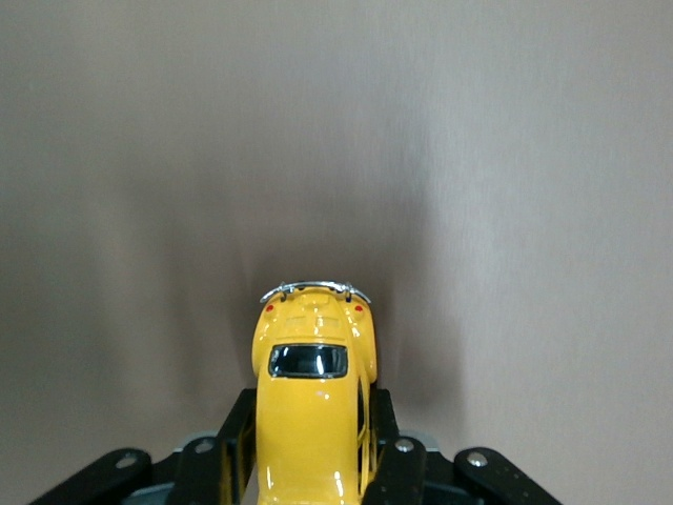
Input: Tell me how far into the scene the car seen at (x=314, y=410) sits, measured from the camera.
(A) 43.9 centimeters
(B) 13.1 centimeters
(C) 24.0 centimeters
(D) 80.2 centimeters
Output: B
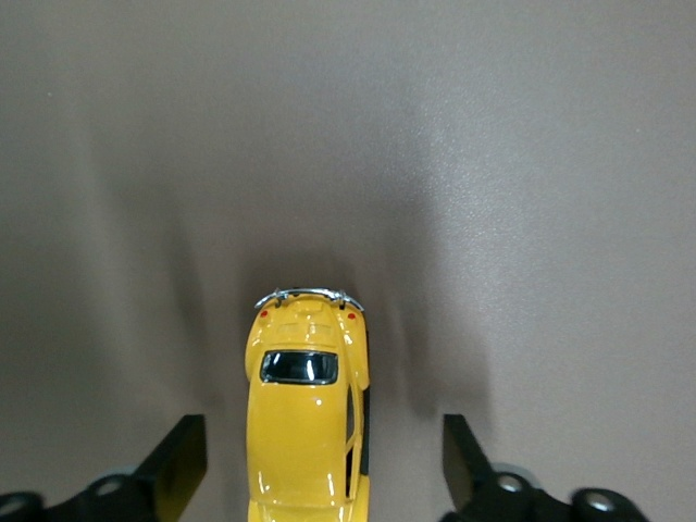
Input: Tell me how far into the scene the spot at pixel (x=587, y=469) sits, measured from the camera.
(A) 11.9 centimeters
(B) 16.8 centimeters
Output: B
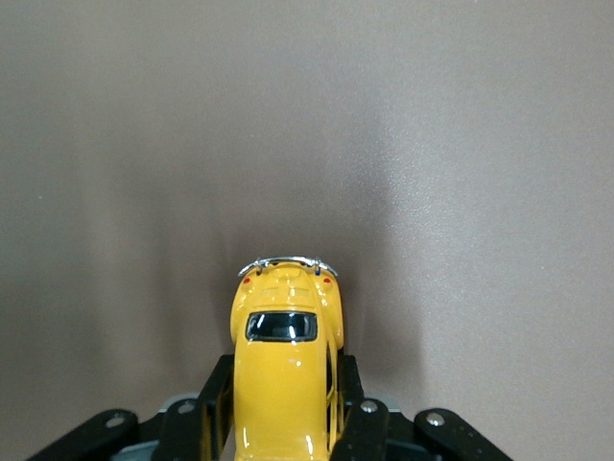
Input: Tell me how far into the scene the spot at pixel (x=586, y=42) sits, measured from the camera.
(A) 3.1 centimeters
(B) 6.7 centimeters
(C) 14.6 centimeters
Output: C
